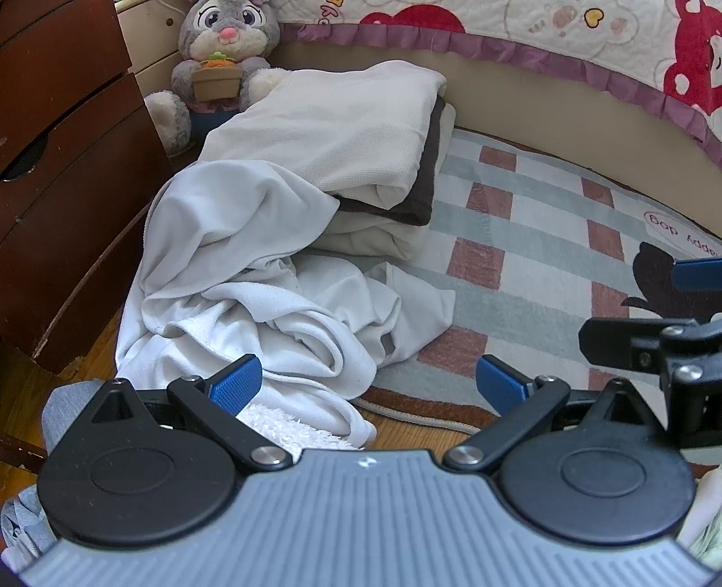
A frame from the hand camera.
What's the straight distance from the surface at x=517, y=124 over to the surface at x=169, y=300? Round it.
Approx. 65 centimeters.
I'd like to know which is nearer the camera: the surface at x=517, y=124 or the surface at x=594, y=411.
The surface at x=594, y=411.
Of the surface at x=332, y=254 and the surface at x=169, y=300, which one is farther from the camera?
The surface at x=332, y=254.
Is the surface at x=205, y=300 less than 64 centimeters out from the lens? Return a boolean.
True
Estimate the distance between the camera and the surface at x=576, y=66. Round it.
Approx. 41 centimeters.
